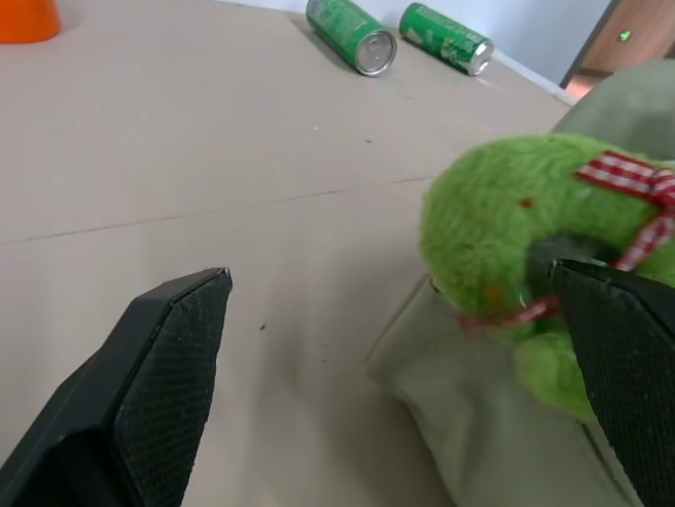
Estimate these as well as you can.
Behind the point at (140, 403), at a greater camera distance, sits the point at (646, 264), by 36 mm.
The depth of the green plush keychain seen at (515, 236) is 108 mm.
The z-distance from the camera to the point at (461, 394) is 155 mm.
